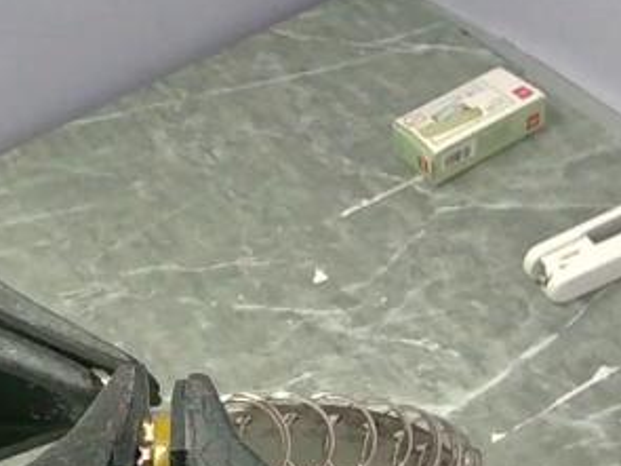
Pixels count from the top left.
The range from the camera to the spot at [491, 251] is 63.8 centimeters.
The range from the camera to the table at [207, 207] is 70.7 centimeters.
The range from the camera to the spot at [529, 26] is 79.2 centimeters.
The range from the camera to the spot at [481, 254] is 63.7 centimeters.
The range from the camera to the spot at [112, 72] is 84.0 centimeters.
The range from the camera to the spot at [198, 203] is 71.2 centimeters.
